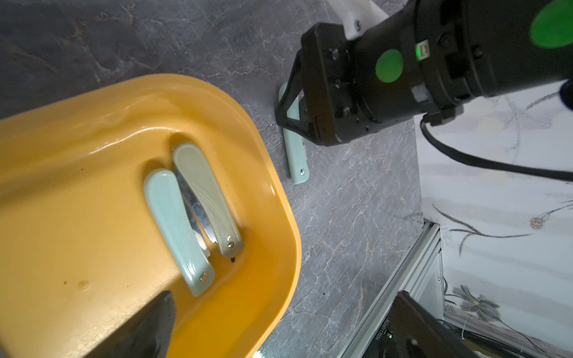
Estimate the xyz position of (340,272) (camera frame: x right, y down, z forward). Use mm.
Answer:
(76, 126, 324)

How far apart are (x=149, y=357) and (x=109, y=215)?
0.095m

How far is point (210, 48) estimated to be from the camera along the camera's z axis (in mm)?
179

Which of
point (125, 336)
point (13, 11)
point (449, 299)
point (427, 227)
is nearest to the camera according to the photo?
point (125, 336)

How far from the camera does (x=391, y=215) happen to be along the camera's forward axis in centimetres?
41.5

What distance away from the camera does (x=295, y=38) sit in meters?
0.237

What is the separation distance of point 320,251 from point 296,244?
14.1cm

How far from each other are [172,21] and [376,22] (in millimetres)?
141

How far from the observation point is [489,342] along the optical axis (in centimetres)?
60.0

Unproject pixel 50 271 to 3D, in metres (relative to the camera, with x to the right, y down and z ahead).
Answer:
(-0.136, 0.050, 0.124)

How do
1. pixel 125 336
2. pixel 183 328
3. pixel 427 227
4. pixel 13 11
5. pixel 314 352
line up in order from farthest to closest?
pixel 427 227 > pixel 314 352 > pixel 183 328 > pixel 13 11 > pixel 125 336

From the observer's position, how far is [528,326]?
1.770 feet

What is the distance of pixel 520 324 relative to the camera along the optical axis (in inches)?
21.58

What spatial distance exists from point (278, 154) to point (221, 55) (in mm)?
100

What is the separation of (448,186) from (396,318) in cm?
53.8

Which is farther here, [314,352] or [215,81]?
[314,352]

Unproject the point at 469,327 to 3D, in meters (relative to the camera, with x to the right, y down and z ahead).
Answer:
(0.502, 0.382, 0.632)

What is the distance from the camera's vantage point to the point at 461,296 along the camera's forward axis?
2.047 ft

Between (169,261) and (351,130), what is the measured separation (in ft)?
0.518

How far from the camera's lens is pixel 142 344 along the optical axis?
0.252 ft

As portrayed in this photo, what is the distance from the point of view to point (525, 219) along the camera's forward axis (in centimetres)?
45.1

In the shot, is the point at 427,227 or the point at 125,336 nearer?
the point at 125,336

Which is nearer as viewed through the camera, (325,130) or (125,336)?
(125,336)
